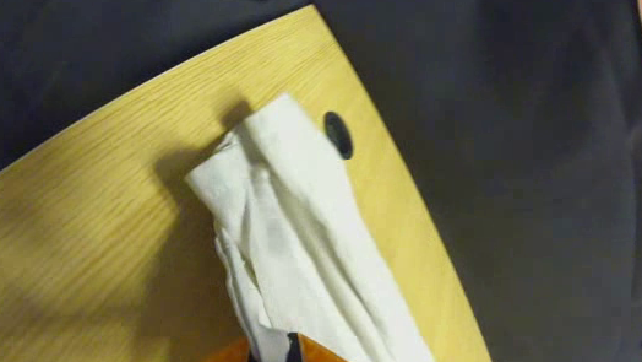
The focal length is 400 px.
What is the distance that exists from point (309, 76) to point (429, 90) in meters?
0.18

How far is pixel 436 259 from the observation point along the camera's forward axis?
0.60 meters

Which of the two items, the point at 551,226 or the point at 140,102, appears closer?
the point at 140,102

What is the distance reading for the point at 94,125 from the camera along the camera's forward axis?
18.9 centimetres

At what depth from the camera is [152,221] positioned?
0.20 meters

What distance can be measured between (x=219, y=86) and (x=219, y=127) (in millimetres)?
41

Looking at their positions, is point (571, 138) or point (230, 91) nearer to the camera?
point (230, 91)

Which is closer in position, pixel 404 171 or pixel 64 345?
pixel 64 345

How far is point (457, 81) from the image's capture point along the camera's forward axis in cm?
47.3

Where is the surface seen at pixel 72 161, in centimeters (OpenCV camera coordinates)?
(-12.7, -1.1, 17.3)

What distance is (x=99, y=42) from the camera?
38.5 centimetres

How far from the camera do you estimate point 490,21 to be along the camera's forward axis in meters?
0.40

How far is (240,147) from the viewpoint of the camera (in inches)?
9.97

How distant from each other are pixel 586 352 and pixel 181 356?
86.5 cm

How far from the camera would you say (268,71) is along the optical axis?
348 mm

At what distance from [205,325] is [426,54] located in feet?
1.42

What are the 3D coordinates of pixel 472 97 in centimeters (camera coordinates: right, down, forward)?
(20.0, -12.2, 47.7)
